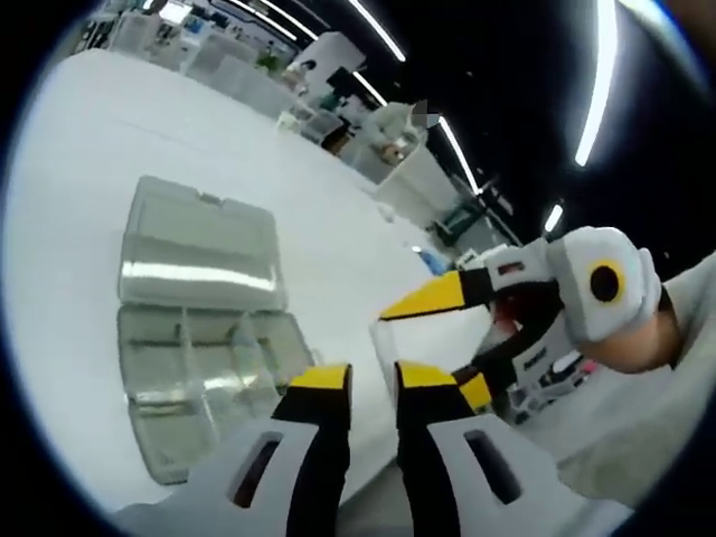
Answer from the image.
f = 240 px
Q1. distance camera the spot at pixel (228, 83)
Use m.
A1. I'd say 0.674 metres.

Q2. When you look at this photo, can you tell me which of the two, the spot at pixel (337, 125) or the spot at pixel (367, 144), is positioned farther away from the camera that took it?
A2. The spot at pixel (337, 125) sits farther back.

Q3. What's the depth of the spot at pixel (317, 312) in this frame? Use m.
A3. Estimated at 0.320 metres.

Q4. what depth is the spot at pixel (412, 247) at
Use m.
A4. Its depth is about 1.043 metres.

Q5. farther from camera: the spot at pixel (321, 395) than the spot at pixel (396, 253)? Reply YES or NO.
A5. NO.

